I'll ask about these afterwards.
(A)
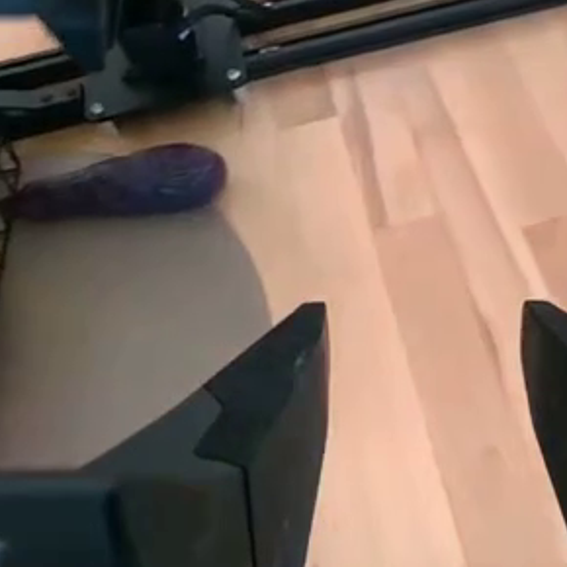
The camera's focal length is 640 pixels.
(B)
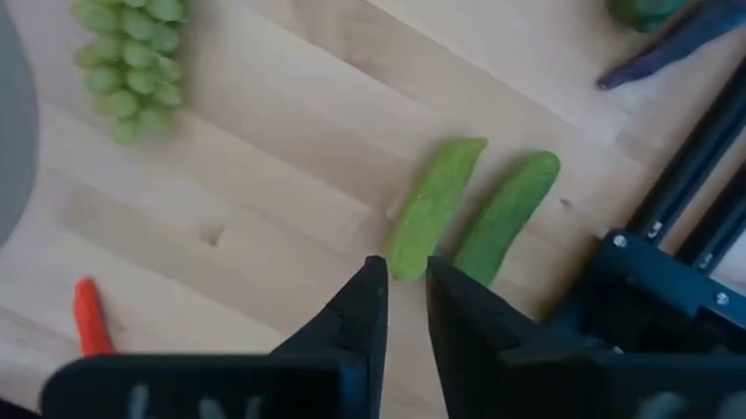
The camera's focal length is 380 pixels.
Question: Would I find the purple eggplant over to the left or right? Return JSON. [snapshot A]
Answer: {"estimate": "left"}

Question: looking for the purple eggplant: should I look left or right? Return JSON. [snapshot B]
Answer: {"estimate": "right"}

